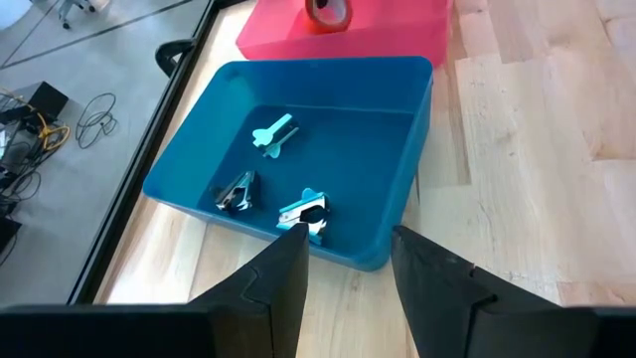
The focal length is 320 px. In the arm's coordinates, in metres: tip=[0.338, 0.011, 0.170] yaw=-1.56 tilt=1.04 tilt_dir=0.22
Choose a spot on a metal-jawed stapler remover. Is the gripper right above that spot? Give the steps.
Metal-jawed stapler remover: at (308, 210)
Spot straight below the gripper: (410, 339)
Gap right in the image ≈ -0.072 m
Gap up in the image ≈ 0.109 m
Image right, in the arm's axes = (cos(yaw), sin(yaw)) = (cos(-1.56), sin(-1.56)) = (0.011, -1.000)
Image up, in the arm's axes = (-sin(yaw), cos(yaw)) = (1.000, 0.011)
Move = gap right × image right + gap up × image up = -0.072 × (0.011, -1.000) + 0.109 × (1.000, 0.011) = (0.108, 0.073) m
Target = tip + move = (0.338, 0.011) + (0.108, 0.073) = (0.446, 0.084) m
Distance to move = √(0.108² + 0.073²) = 0.130 m
Lined up (within 0.02 m)? 0.130 ≥ 0.02, so no
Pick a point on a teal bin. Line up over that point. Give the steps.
Teal bin: at (356, 99)
Spot straight below the gripper: (410, 339)
Gap right in the image ≈ -0.015 m
Gap up in the image ≈ 0.229 m
Image right, in the arm's axes = (cos(yaw), sin(yaw)) = (cos(-1.56), sin(-1.56)) = (0.011, -1.000)
Image up, in the arm's axes = (-sin(yaw), cos(yaw)) = (1.000, 0.011)
Move = gap right × image right + gap up × image up = -0.015 × (0.011, -1.000) + 0.229 × (1.000, 0.011) = (0.229, 0.018) m
Target = tip + move = (0.338, 0.011) + (0.229, 0.018) = (0.567, 0.029) m
Distance to move = √(0.229² + 0.018²) = 0.230 m
Lined up before moving (within 0.02 m)? 0.230 ≥ 0.02, so no
